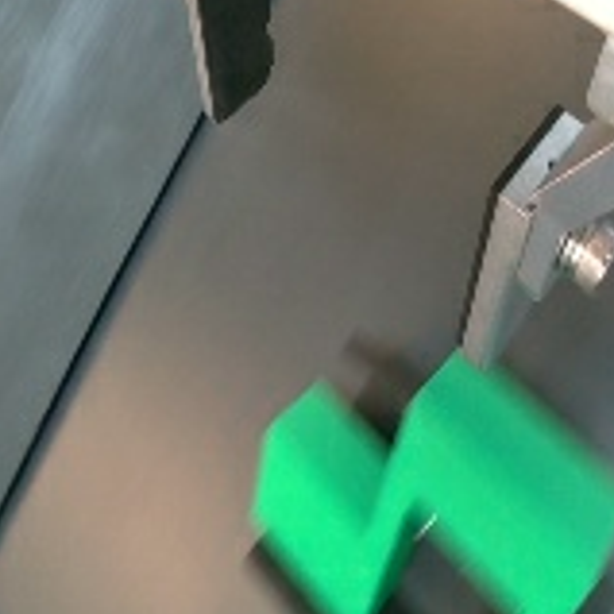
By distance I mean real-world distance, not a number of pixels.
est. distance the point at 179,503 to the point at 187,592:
3 cm
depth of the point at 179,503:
31 cm
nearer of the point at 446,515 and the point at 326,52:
the point at 446,515
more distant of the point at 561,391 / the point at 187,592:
the point at 187,592
